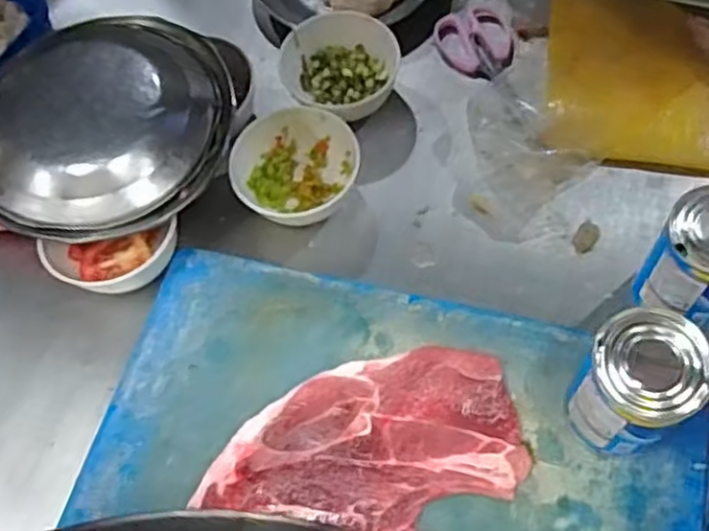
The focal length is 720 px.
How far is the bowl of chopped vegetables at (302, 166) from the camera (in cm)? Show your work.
Endpoints: (227, 166), (360, 166)
Actual size: about 11.7 cm
Size in pixels = 360 - 227 = 133 px
Distance from the camera = focal length * actual size / size in pixels = 720 * 11.7 / 133 = 63.3 cm
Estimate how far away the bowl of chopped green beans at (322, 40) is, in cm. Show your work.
Endpoints: (278, 66), (399, 66)
Actual size: about 11.3 cm
Size in pixels = 399 - 278 = 121 px
Distance from the camera = focal length * actual size / size in pixels = 720 * 11.3 / 121 = 67.2 cm
